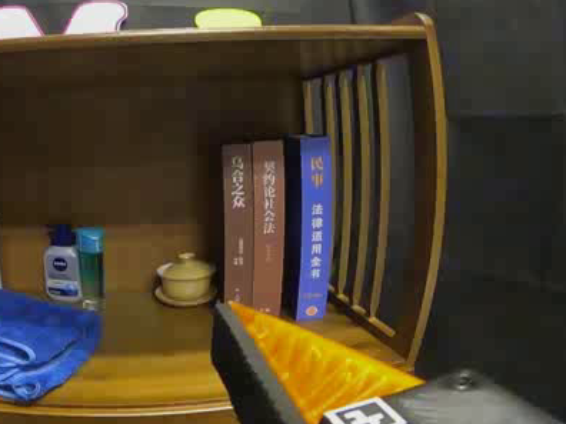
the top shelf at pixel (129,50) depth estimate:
344mm
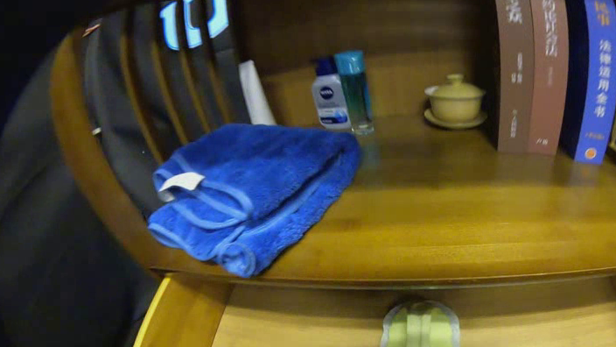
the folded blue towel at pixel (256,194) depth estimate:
214mm
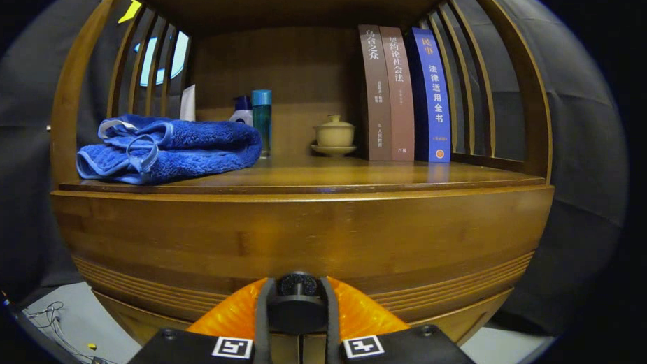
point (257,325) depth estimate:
78mm
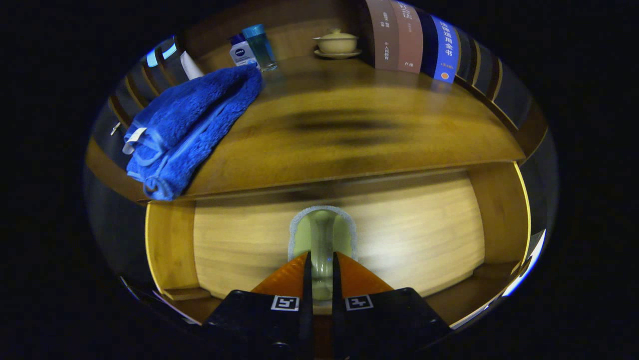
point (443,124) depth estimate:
105mm
